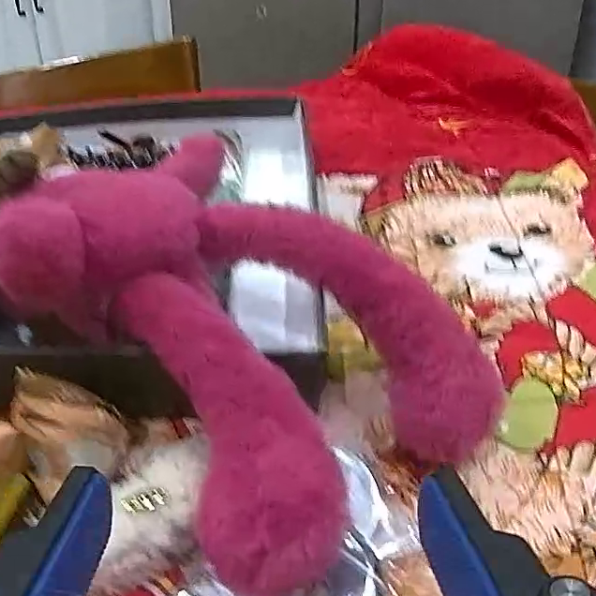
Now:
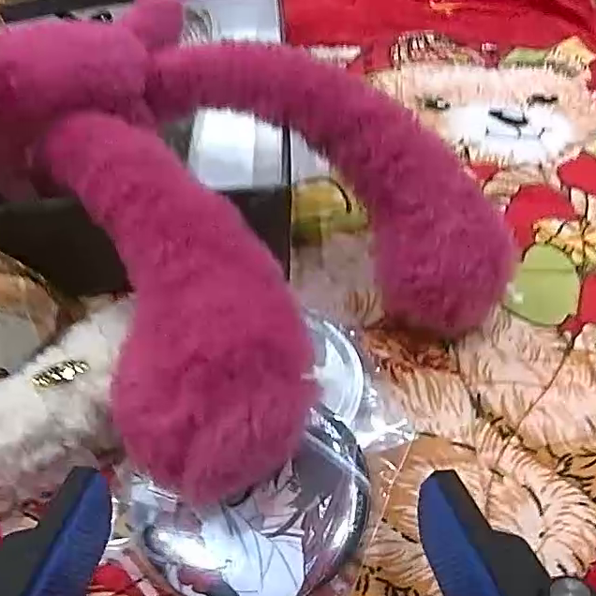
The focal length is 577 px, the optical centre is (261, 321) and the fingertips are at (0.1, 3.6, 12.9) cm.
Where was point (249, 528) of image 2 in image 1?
out of view
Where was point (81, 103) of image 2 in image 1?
[152, 266]
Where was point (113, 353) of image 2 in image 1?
[189, 487]
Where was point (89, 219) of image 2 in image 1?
[161, 369]
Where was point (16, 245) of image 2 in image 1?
[94, 382]
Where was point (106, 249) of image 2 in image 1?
[172, 390]
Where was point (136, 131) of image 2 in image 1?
[202, 299]
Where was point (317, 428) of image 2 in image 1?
[345, 543]
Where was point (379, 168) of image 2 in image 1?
[399, 333]
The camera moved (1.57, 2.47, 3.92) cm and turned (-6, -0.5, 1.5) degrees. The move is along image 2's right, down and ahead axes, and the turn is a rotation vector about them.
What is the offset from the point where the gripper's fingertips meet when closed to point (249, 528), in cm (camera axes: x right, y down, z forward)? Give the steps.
Match in image 1: out of view, so can't triangulate
Depth by eye ≈ 12.4 cm
Right of the camera ≈ -0.3 cm
Down from the camera ≈ 4.7 cm
Offset = (right, down, depth) − fingertips = (-0.3, 4.7, 12.4) − (0.1, 3.6, 12.9) = (-0.4, 1.1, -0.5) cm
Between the fingers? yes
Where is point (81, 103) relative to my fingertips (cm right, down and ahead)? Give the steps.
Match in image 1: (152, 266)
Lens distortion: too large to triangulate
Depth by eye ≈ 15.3 cm
Right of the camera ≈ -5.2 cm
Down from the camera ≈ -6.3 cm
Offset = (right, down, depth) − fingertips = (-5.2, -6.3, 15.3) − (0.1, 3.6, 12.9) = (-5.3, -9.9, 2.4) cm
Between the fingers? no
